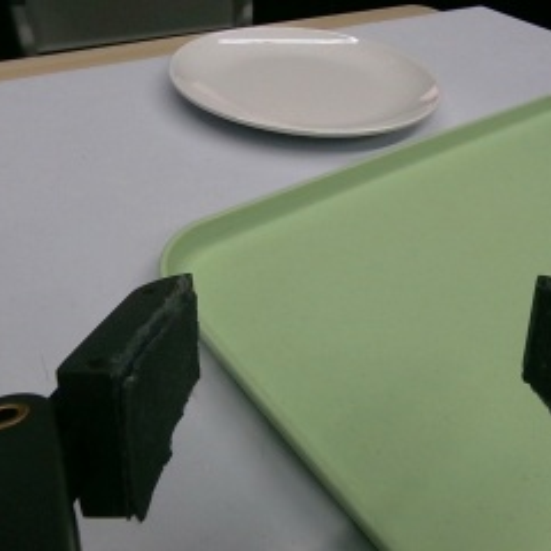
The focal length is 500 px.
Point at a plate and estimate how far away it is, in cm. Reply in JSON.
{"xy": [304, 79], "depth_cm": 40.6}
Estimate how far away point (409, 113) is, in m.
0.361
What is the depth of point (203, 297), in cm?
21.6
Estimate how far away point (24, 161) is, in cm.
28.2
